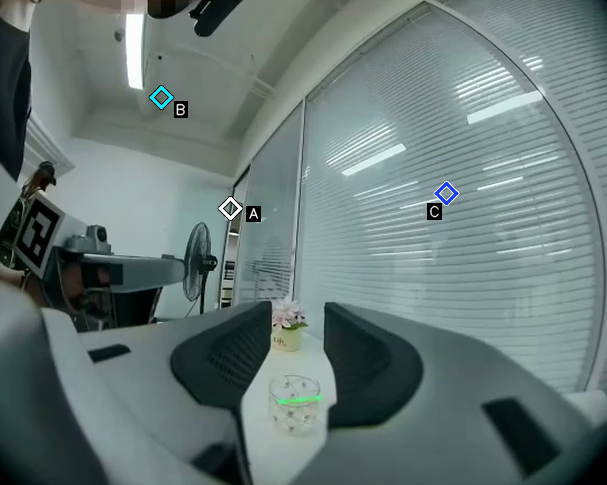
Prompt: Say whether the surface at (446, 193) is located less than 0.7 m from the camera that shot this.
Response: Yes

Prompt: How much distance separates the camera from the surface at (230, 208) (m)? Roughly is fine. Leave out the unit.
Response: 2.5

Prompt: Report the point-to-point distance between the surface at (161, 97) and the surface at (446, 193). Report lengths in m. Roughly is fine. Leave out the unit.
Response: 3.6

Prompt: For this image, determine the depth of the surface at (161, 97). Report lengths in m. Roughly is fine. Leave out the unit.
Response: 1.5

